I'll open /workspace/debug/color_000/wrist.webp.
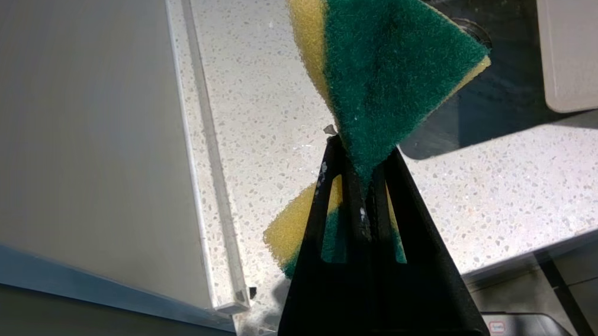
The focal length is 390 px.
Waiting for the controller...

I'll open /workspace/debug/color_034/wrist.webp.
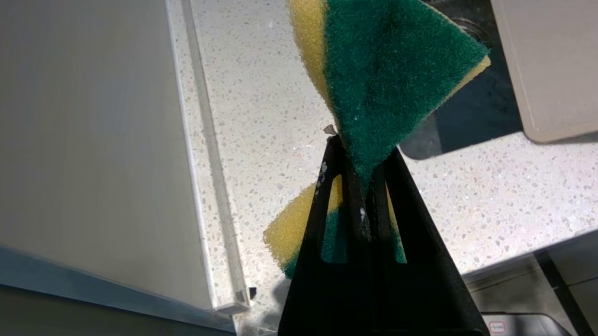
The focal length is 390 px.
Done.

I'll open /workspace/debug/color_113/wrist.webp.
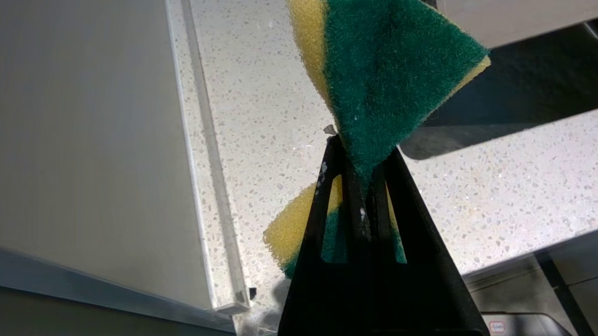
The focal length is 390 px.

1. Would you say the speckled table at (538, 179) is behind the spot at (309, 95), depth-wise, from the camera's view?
No
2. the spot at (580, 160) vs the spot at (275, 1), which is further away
The spot at (275, 1)
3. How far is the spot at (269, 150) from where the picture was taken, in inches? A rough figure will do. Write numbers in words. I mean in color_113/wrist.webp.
Fourteen inches
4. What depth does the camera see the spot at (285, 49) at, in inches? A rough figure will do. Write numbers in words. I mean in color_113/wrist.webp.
Sixteen inches
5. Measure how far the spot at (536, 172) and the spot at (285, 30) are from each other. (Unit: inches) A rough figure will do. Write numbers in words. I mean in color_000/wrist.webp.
Eleven inches
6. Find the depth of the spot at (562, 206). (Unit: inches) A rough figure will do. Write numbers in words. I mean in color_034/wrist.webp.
Twelve inches
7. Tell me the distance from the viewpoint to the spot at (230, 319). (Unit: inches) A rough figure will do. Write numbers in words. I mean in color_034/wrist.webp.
Twelve inches
